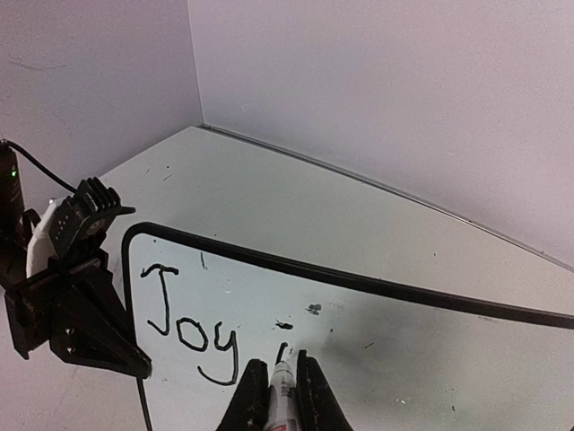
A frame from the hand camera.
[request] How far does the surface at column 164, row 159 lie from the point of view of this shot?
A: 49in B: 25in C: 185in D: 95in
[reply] B
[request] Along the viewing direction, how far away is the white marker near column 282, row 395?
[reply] 3in
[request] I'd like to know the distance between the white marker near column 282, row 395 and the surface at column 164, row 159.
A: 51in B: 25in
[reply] B
